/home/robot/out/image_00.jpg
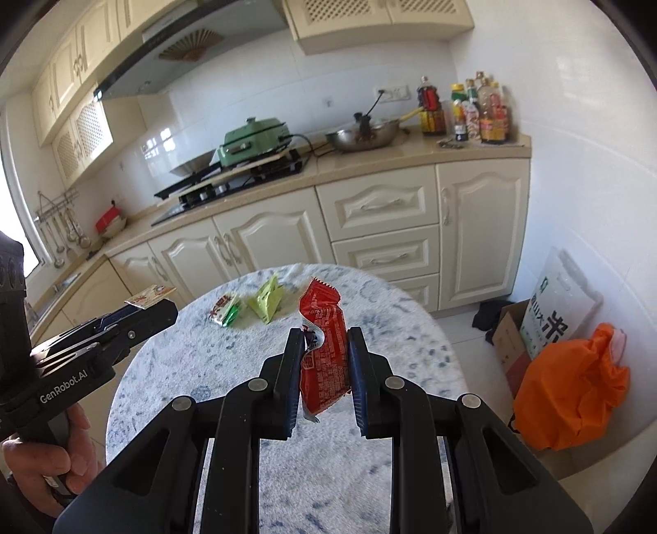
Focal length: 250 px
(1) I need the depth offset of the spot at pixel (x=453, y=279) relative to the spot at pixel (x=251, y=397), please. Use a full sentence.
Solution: The offset in depth of the spot at pixel (x=453, y=279) relative to the spot at pixel (x=251, y=397) is 90.4cm.
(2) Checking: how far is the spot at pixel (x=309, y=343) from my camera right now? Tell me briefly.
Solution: The camera depth at the spot at pixel (x=309, y=343) is 11.5cm.
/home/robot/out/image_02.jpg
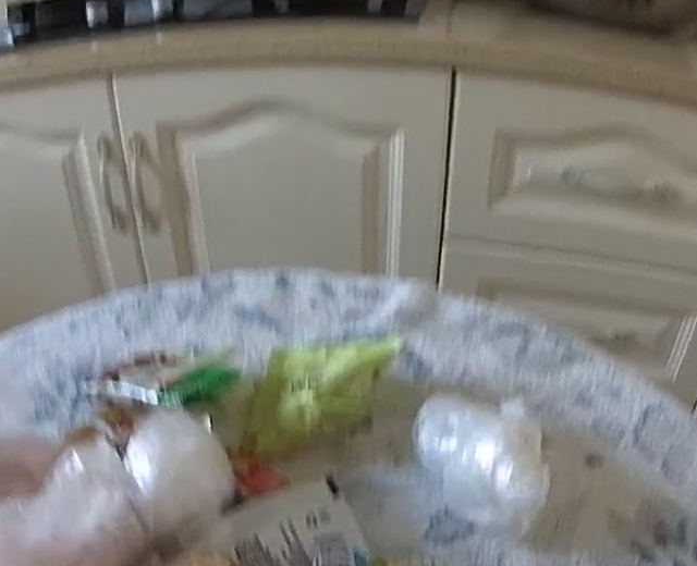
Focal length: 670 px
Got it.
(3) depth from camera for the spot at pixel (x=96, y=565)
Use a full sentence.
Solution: From the viewpoint of this photo, the spot at pixel (x=96, y=565) is 20.0cm away.
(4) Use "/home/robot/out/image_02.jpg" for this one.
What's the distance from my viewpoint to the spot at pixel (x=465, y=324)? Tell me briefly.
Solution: The spot at pixel (x=465, y=324) sits 38.4cm from the camera.
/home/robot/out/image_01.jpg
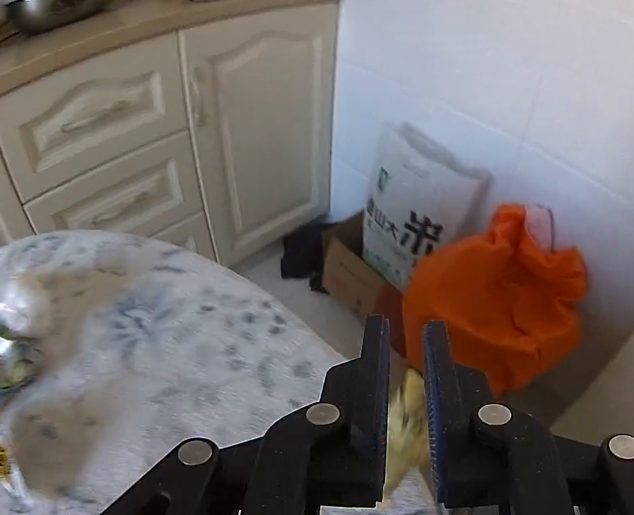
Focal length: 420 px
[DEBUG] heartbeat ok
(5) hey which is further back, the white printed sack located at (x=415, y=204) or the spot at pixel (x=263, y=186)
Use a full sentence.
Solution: Comparing how far the white printed sack located at (x=415, y=204) and the spot at pixel (x=263, y=186) are from the camera, the farther is the spot at pixel (x=263, y=186).
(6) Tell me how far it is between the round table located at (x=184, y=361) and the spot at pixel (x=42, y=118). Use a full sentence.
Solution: The estimated distance from the spot at pixel (x=42, y=118) to the round table located at (x=184, y=361) is 63.4cm.
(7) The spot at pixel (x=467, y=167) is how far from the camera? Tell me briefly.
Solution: The depth of the spot at pixel (x=467, y=167) is 85.6cm.
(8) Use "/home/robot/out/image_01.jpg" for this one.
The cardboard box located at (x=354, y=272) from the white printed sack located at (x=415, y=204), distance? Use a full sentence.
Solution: Measured point to point, the cardboard box located at (x=354, y=272) and the white printed sack located at (x=415, y=204) are 28.8cm apart.
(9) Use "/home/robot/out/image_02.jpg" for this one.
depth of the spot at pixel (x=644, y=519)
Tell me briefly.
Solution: The depth of the spot at pixel (x=644, y=519) is 26.5cm.
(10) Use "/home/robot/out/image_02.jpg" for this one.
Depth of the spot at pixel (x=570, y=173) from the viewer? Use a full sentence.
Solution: From where the picture was taken, the spot at pixel (x=570, y=173) is about 74.6cm away.
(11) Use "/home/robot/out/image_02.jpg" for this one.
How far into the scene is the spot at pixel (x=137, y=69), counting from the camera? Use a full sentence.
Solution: From where the picture was taken, the spot at pixel (x=137, y=69) is about 75.3cm away.
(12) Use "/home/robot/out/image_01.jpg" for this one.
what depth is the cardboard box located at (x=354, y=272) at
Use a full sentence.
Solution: In camera coordinates, the cardboard box located at (x=354, y=272) has a depth of 109.0cm.
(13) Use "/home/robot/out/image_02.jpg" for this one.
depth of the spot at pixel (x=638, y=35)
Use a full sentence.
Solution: Seen from the camera, the spot at pixel (x=638, y=35) lies at a depth of 81.2cm.
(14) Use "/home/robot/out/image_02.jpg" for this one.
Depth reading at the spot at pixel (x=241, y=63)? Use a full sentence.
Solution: Along the camera's viewing axis, the spot at pixel (x=241, y=63) is 73.7cm out.
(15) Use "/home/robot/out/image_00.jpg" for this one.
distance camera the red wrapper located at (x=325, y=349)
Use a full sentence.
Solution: The camera's distance to the red wrapper located at (x=325, y=349) comes out to 11.3cm.
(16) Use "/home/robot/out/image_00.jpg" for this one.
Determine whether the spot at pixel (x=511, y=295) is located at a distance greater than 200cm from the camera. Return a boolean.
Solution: false
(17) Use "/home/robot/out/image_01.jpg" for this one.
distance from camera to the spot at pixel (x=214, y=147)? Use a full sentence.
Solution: The camera's distance to the spot at pixel (x=214, y=147) comes out to 95.8cm.
